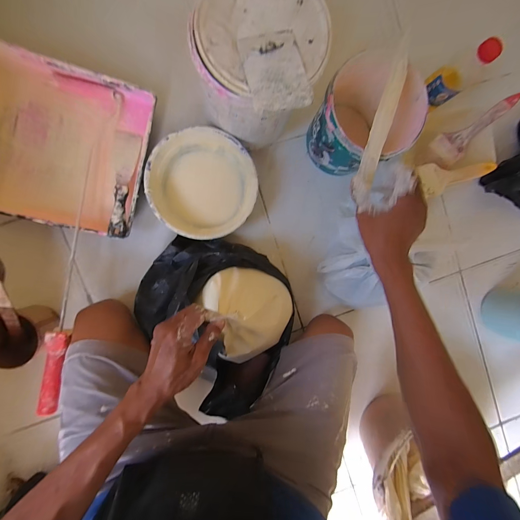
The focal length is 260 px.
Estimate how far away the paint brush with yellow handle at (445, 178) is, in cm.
50.6
